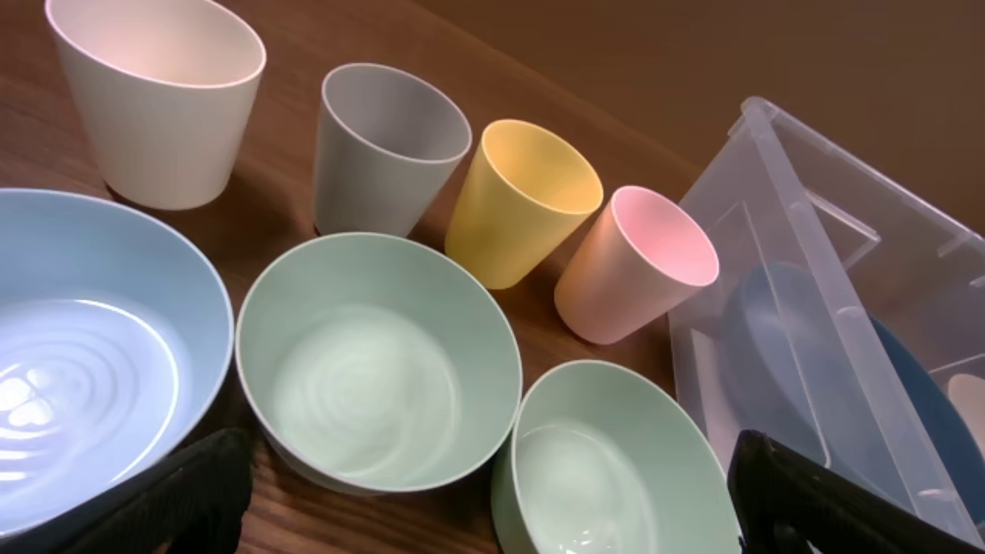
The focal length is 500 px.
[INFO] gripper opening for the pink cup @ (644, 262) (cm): 6.2
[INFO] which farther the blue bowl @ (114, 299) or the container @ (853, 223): container
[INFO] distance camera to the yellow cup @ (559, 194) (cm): 31.0
